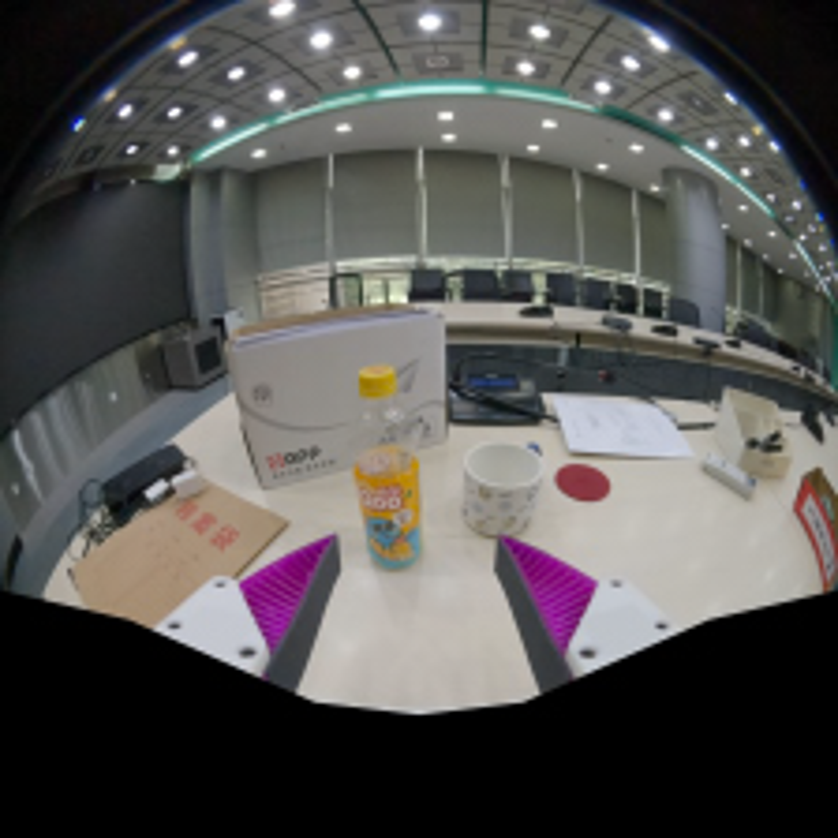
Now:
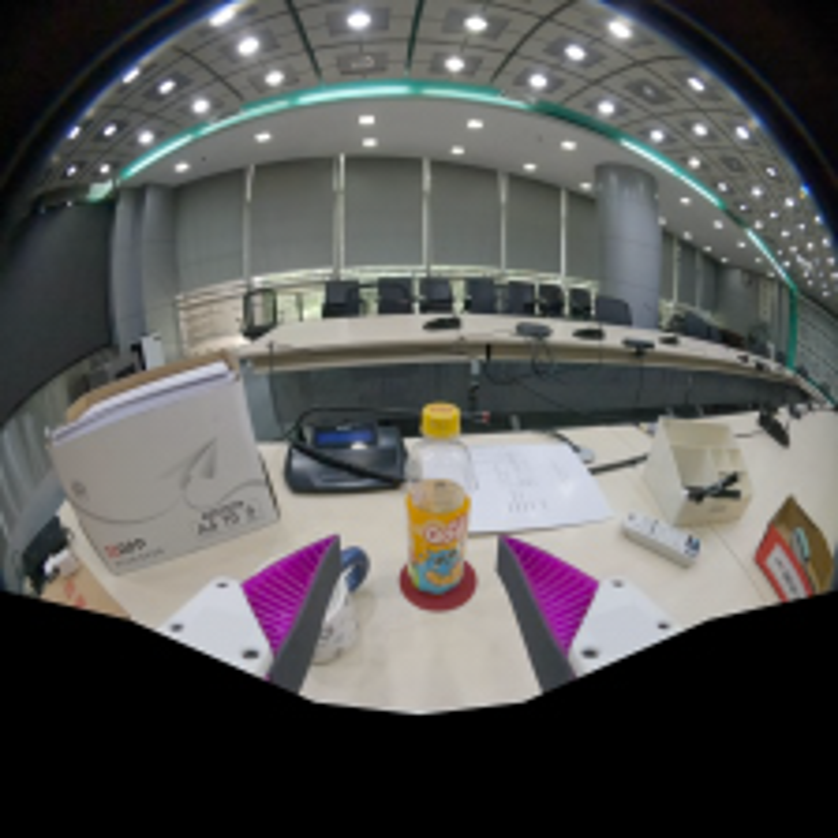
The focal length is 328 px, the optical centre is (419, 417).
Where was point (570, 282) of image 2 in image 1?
[643, 282]
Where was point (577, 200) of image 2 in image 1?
[648, 201]
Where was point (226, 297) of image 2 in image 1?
[311, 279]
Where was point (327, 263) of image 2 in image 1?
[410, 252]
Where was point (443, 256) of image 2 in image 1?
[524, 249]
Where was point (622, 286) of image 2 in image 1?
[692, 289]
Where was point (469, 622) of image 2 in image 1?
[610, 509]
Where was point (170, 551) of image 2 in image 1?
[342, 462]
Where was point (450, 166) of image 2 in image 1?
[527, 163]
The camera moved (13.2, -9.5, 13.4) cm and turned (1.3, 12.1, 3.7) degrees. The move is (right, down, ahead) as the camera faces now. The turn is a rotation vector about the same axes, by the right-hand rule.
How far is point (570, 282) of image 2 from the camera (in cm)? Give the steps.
Same point in image 1: (643, 282)
Lens distortion: too large to triangulate
Estimated depth ~ 556.8 cm
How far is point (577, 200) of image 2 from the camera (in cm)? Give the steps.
Same point in image 1: (648, 201)
Lens distortion: too large to triangulate
Estimated depth ~ 480.7 cm
